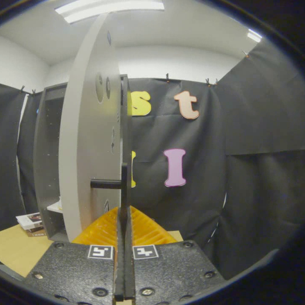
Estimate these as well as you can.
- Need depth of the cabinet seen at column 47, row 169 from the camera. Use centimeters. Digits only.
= 47.9
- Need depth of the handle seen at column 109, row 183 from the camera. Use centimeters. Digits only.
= 12.6
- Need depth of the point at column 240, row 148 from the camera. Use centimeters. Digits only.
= 79.1
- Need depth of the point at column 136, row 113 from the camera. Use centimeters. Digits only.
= 97.7
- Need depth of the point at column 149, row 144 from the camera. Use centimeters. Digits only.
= 96.5
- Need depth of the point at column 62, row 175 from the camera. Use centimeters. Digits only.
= 9.1
